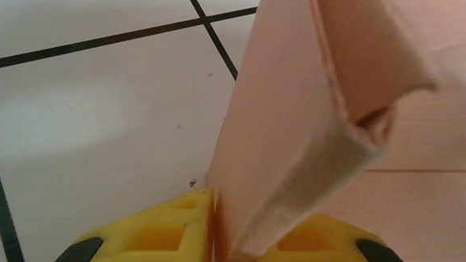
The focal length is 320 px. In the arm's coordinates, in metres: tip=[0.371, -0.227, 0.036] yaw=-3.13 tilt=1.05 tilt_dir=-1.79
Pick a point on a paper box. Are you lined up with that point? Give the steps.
Paper box: at (372, 14)
Going straight down, the gripper lands at: (199, 220)
Offset right in the picture ≈ -0.010 m (as if seen from straight overhead; perspective puts the point's pixel right of the landing spot)
Offset up in the picture ≈ 0.008 m
Picture right, in the arm's axes = (cos(yaw), sin(yaw)) = (cos(-3.13), sin(-3.13)) = (-1.000, -0.012)
Picture up, in the arm's axes = (-sin(yaw), cos(yaw)) = (0.012, -1.000)
Move = offset right · picture right + offset up · picture up = -0.010 · (-1.000, -0.012) + 0.008 · (0.012, -1.000) = (0.010, -0.008) m
New position = tip + move = (0.371, -0.227) + (0.010, -0.008) = (0.381, -0.235) m
Length of the move = √(0.010² + (-0.008)²) = 0.013 m
Lined up (within 0.02 m)? 0.013 < 0.02, so yes
